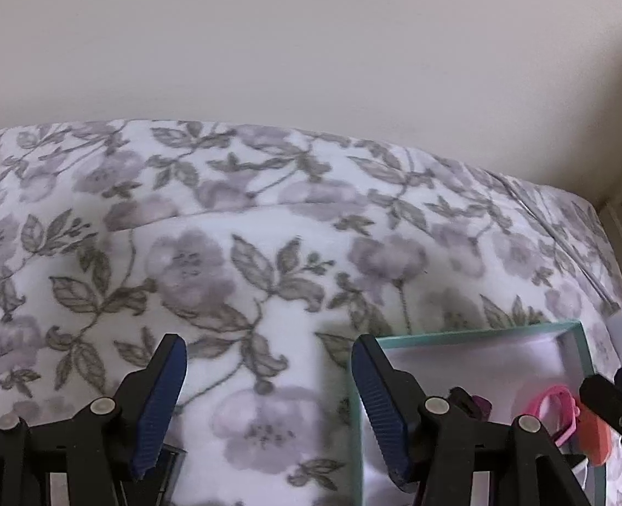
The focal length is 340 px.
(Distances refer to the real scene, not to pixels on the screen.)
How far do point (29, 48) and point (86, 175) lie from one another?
0.22 metres

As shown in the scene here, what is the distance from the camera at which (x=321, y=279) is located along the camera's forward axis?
9.97 inches

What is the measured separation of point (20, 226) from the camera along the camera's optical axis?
9.14 inches

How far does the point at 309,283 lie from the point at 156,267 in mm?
117

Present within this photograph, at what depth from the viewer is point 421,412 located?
0.07 meters

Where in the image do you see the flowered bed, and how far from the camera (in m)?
(214, 229), 0.260 m

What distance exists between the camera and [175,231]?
0.830 feet

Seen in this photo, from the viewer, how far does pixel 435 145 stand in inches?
14.79

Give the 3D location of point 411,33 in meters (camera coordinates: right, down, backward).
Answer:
(0.109, -0.220, -0.279)

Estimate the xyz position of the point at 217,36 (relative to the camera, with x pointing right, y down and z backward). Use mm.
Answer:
(-87, -221, -281)

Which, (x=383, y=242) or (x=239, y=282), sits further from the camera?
(x=383, y=242)

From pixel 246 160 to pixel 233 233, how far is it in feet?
0.30

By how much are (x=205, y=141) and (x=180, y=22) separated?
0.445 feet

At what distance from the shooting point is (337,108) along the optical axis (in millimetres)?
346

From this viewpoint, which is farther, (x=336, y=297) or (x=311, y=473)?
(x=336, y=297)

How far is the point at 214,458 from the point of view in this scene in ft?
0.56

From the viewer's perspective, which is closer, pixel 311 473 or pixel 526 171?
pixel 311 473

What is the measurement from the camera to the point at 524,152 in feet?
1.24
